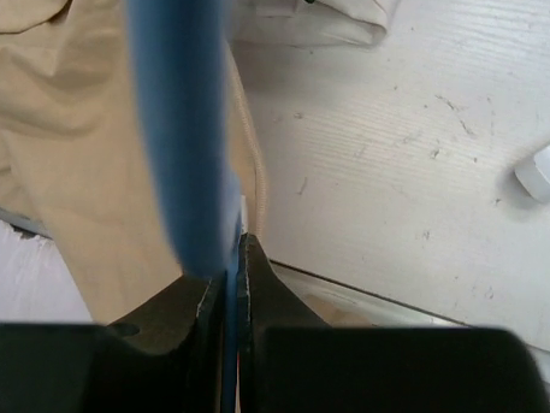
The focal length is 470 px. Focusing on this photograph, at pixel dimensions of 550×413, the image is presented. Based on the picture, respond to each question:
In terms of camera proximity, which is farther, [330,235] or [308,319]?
[330,235]

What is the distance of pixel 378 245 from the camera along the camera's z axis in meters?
0.334

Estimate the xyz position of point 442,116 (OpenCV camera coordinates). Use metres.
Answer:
(0.116, -0.063, 0.329)

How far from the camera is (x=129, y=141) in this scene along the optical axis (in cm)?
32.6

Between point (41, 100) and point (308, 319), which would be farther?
point (41, 100)

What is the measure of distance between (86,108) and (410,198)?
0.781 feet

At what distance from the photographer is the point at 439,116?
0.329 meters

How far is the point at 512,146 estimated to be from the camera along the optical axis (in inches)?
12.60

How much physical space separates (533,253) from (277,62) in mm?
222

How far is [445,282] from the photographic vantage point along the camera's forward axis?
0.325m

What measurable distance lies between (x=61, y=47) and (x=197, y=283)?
0.269 meters

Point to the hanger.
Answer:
[172, 78]

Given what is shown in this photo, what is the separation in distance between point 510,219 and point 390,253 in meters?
0.082

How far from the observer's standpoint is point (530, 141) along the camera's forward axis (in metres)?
0.318

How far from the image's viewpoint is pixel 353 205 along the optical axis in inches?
13.32

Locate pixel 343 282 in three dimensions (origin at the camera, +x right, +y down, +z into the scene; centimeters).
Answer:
(4.8, 5.4, 33.8)

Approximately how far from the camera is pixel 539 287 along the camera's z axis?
0.314 meters

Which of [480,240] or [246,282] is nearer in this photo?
[246,282]
